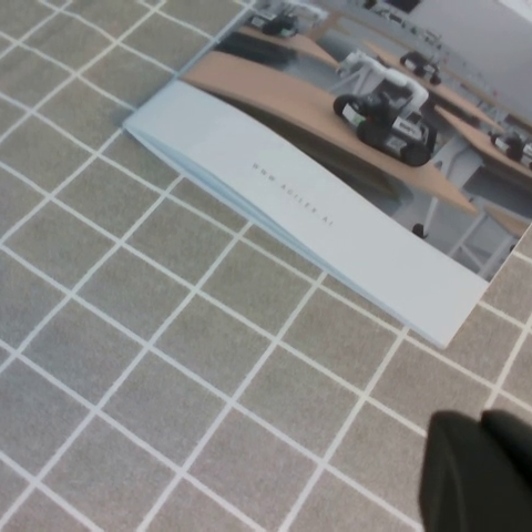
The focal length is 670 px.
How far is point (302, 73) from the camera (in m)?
0.397
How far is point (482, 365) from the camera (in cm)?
32.4
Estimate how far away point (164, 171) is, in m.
0.370
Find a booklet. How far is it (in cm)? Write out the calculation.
Location: (334, 121)
Edge pixels: (221, 34), (519, 237)
Size in pixels = sqrt((519 - 221)^2 + (237 - 34)^2) = 361 px
Physical size: about 20.9 cm
Distance from the camera = focal length * physical size / size in pixels = 670 * 20.9 / 361 = 38.8 cm
